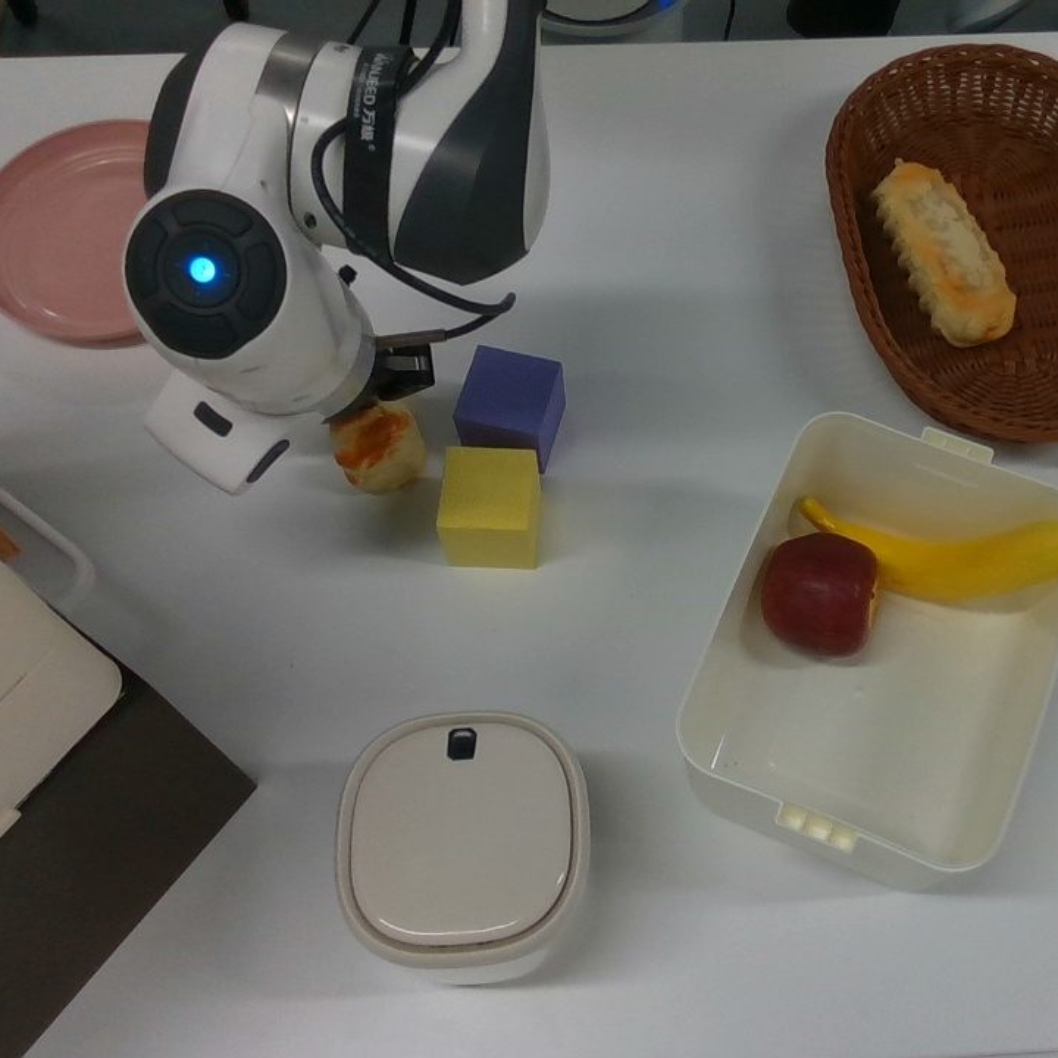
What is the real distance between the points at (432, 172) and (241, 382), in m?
0.13
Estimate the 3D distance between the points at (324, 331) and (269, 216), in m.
0.07
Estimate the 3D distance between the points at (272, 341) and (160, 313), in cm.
4.7
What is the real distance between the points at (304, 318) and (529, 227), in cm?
11.8
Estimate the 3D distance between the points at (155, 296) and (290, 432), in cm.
14.9
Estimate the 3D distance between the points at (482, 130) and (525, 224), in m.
0.05
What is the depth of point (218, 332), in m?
0.56
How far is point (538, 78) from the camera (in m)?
0.64
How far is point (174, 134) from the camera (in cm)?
60.1
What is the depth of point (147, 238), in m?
0.56
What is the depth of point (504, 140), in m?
0.60
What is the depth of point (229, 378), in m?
0.59
